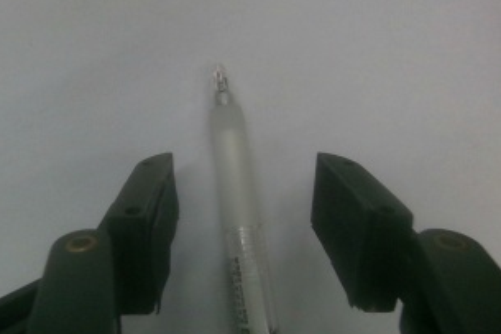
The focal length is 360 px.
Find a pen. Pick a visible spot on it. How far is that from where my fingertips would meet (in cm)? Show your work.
Where the fingertips would meet: pixel (240, 183), depth ≈ 11.4 cm
Pen: pixel (255, 313), depth ≈ 10.5 cm
Forward = object depth − fingertip depth = 10.5 − 11.4 = -0.9 cm
Right of the fingertips ≈ 0.4 cm
Down from the fingertips ≈ 3.8 cm
Distance = √(forward² + right² + down²) = √((-0.9)² + 0.4² + 3.8²) = 3.9 cm
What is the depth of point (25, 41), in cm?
12.4
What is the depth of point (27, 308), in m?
0.06
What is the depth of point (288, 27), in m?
0.14
